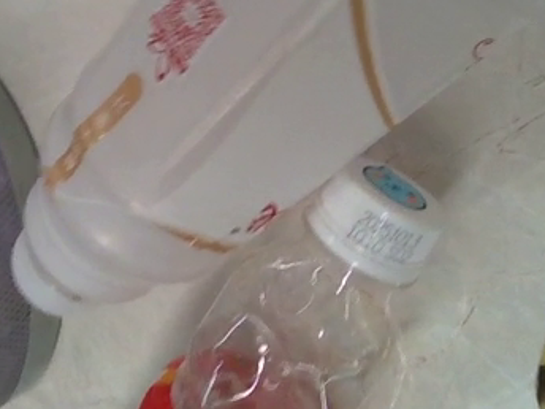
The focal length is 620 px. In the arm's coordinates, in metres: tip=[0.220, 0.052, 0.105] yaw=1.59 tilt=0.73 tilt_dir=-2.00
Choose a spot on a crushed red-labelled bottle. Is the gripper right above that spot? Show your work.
Crushed red-labelled bottle: pixel (176, 48)
Spot straight below the gripper: (405, 245)
Gap right in the image ≈ -0.038 m
Gap up in the image ≈ 0.046 m
Image right, in the arm's axes = (cos(yaw), sin(yaw)) = (cos(1.59), sin(1.59)) = (-0.019, 1.000)
Image up, in the arm's axes = (-sin(yaw), cos(yaw)) = (-1.000, -0.019)
Move = gap right * image right + gap up * image up = -0.038 * (-0.019, 1.000) + 0.046 * (-1.000, -0.019) = (-0.045, -0.039) m
Target = tip + move = (0.220, 0.052) + (-0.045, -0.039) = (0.175, 0.013) m
Length of the move = sqrt((-0.045)^2 + (-0.039)^2) = 0.060 m
Lined up (within 0.02 m)? 0.060 >= 0.02, so no
